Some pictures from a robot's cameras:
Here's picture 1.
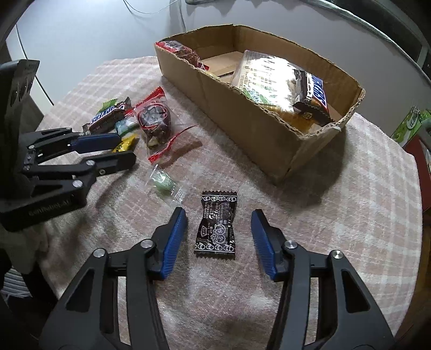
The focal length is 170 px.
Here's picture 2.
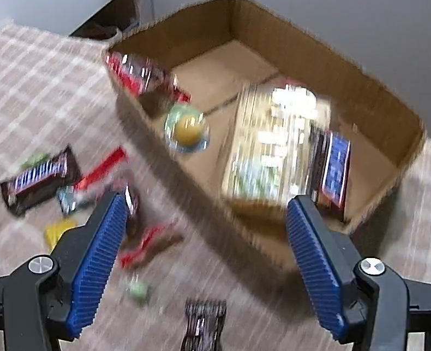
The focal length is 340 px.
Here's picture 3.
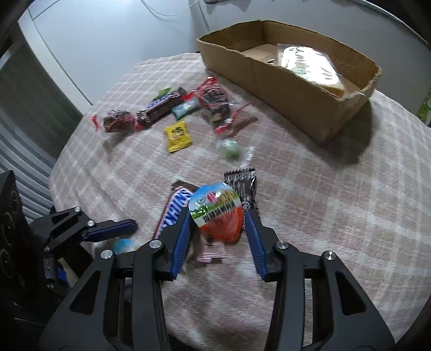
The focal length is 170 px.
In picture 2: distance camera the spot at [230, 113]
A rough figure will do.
32 cm.
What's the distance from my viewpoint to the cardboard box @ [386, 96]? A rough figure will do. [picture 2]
25 cm.
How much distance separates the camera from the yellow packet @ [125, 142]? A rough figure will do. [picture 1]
16 cm.
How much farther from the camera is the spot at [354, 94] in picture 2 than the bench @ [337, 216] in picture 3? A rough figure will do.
17 cm.
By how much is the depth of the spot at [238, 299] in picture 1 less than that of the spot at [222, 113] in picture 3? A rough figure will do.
8 cm.
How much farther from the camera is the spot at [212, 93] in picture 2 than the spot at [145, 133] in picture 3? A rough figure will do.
12 cm.
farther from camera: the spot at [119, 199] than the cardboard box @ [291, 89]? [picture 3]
Yes.
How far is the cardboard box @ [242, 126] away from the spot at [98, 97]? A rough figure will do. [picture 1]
28 cm.
